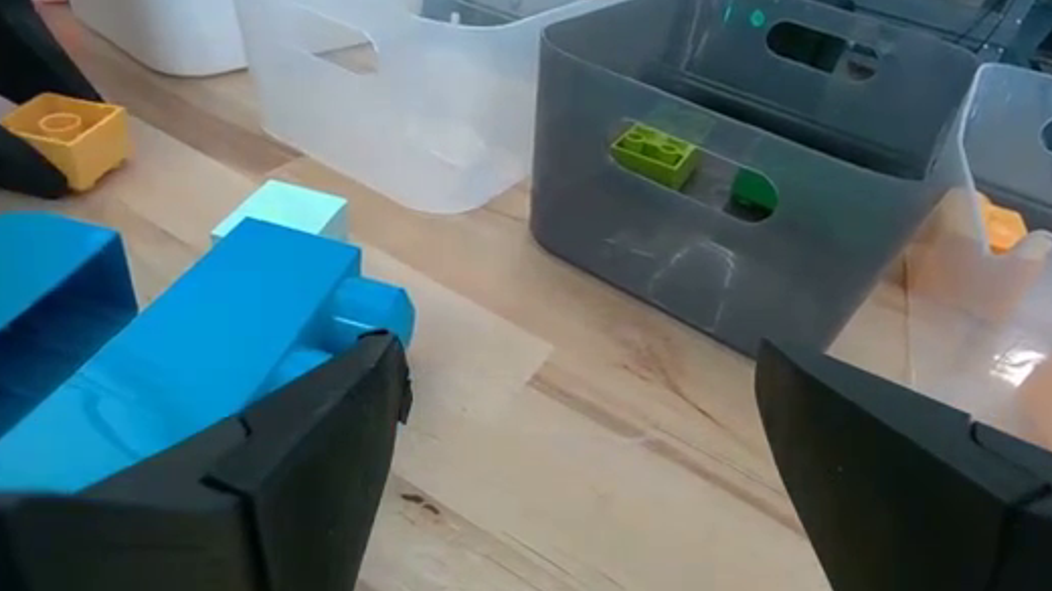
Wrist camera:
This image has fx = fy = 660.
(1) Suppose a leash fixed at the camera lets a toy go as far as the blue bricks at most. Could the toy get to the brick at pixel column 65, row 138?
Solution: No
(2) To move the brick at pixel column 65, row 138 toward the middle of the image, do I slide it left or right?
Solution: Right
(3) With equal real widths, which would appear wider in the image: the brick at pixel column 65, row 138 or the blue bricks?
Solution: The blue bricks
